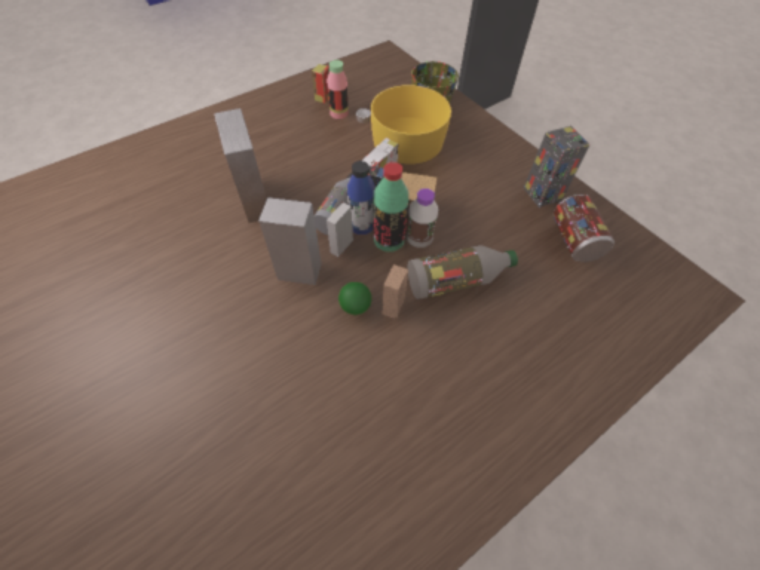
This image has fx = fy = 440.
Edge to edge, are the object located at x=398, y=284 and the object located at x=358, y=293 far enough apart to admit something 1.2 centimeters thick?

yes

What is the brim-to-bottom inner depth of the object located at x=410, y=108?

7.7 centimeters

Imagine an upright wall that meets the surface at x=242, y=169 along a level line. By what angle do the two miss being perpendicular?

90°

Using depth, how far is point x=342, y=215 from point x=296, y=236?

11.0 centimeters

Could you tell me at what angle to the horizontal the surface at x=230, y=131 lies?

0°

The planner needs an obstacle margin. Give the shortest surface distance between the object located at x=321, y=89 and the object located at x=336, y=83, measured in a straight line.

3.0 centimeters

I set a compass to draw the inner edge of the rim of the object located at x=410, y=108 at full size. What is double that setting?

16.8 centimeters

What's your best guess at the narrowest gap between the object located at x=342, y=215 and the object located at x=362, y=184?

1.7 centimeters

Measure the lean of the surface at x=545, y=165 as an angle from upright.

0°

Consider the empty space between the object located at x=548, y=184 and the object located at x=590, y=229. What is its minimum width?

4.0 centimeters

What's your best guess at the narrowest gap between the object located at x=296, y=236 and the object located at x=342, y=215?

2.9 centimeters

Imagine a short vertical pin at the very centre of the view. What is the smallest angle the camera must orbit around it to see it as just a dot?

33°

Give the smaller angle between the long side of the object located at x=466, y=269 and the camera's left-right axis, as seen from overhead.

15°

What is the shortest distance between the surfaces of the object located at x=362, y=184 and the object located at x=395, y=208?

1.1 centimeters

